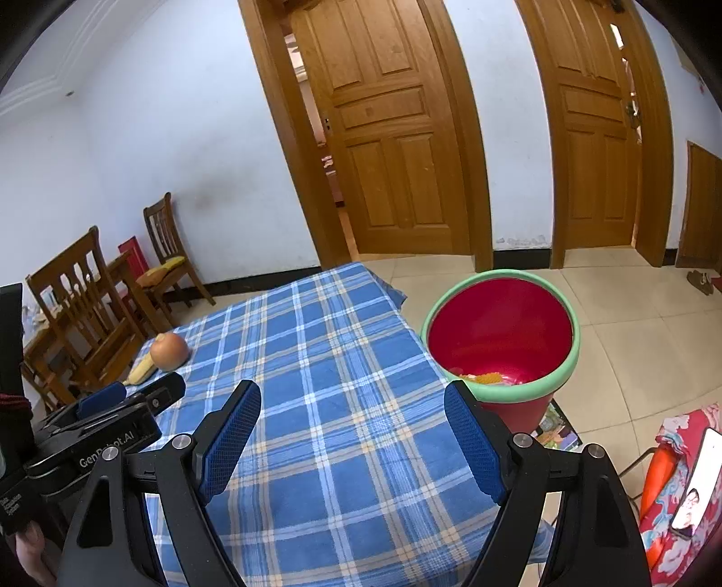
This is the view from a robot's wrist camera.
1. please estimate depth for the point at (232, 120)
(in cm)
117.5 centimetres or so.
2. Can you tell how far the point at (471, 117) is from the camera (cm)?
The point at (471, 117) sits about 94.2 centimetres away.
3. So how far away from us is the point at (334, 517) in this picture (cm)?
Looks like 19.2 centimetres.
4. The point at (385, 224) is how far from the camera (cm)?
About 171.7 centimetres from the camera.
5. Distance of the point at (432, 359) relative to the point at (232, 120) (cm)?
It's about 159.0 centimetres.
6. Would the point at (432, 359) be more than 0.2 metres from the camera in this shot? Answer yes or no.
Yes.
